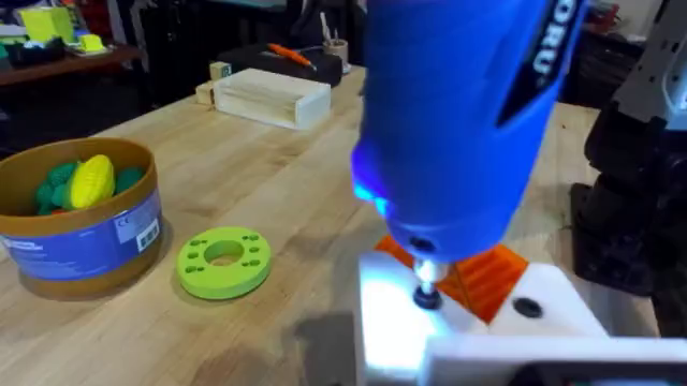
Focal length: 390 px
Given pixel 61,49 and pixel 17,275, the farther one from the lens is pixel 61,49.
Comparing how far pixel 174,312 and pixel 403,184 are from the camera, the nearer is pixel 403,184.
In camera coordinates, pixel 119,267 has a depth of 0.35 meters.
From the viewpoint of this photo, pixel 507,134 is 0.10 meters away.
